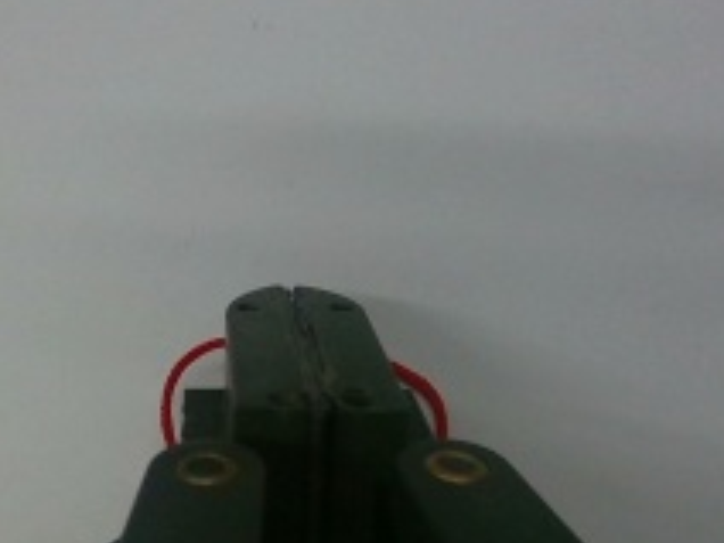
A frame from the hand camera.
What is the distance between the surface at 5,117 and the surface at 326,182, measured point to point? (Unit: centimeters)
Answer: Roughly 6.9 centimeters in a straight line.
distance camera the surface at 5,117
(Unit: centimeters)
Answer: Around 14.3 centimeters.
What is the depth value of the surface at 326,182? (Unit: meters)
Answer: The surface at 326,182 sits about 0.129 meters away.
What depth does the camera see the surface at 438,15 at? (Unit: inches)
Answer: I'd estimate 5.5 inches.
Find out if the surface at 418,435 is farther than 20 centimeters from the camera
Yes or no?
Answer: No
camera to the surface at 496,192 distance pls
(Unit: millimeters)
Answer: Around 125 millimeters.
